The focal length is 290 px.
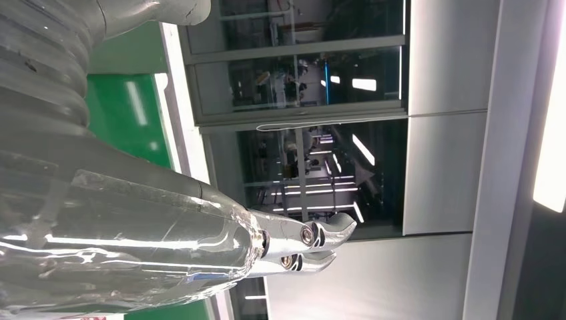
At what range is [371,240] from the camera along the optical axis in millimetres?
3213

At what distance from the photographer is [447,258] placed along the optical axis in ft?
10.507

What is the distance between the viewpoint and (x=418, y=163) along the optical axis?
2.930m

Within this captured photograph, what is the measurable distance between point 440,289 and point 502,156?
5.442 feet

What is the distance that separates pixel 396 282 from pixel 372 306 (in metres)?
0.431

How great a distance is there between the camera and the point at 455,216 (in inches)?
120.75

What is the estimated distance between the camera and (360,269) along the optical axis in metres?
3.318

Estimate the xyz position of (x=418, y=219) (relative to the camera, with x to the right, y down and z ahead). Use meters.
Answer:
(1.463, 0.605, 3.105)

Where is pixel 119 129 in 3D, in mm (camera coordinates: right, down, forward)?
(-399, -82, 698)

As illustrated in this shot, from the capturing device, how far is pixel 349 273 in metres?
3.341

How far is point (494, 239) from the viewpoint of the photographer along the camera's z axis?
3008 mm

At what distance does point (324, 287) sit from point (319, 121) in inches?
78.19

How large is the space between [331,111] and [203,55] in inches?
53.52

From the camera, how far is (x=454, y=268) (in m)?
3.232

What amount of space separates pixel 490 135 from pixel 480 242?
117.0 cm

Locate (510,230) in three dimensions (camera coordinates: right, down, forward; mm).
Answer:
(2372, 702, 2973)

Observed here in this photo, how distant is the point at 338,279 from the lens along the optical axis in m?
3.373

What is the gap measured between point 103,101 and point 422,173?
2.970 m
